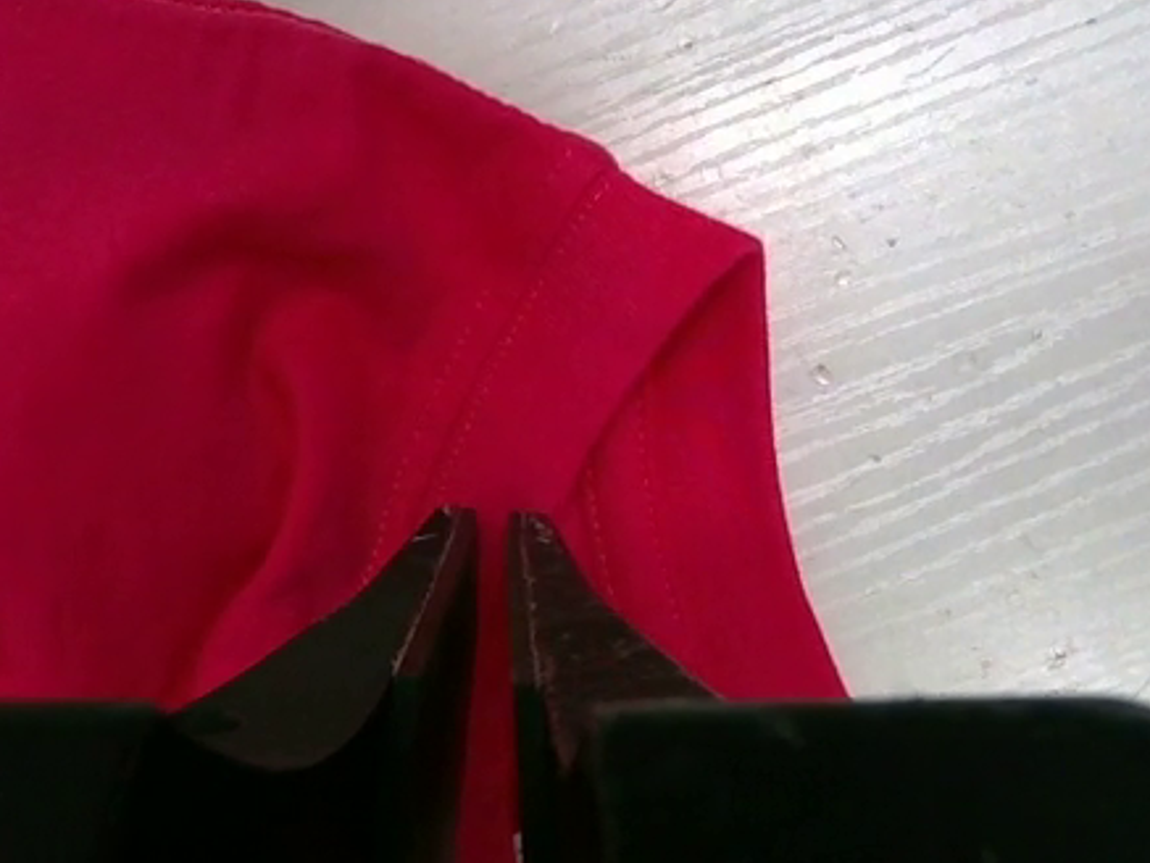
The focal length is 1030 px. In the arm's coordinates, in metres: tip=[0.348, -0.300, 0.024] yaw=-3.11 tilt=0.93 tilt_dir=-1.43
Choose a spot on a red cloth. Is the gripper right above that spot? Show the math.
Red cloth: at (111, 290)
Where the gripper would land: (497, 524)
Gap right in the image: about -0.043 m
Gap up in the image: about 0.031 m
Image right, in the arm's axes = (cos(yaw), sin(yaw)) = (cos(-3.11), sin(-3.11)) = (-1.000, -0.032)
Image up, in the arm's axes = (-sin(yaw), cos(yaw)) = (0.032, -1.000)
Move = gap right * image right + gap up * image up = -0.043 * (-1.000, -0.032) + 0.031 * (0.032, -1.000) = (0.044, -0.030) m
Target = tip + move = (0.348, -0.300) + (0.044, -0.030) = (0.392, -0.330) m
Length of the move = sqrt(0.044^2 + (-0.030)^2) = 0.053 m
Lined up (within 0.02 m)? 0.053 >= 0.02, so no
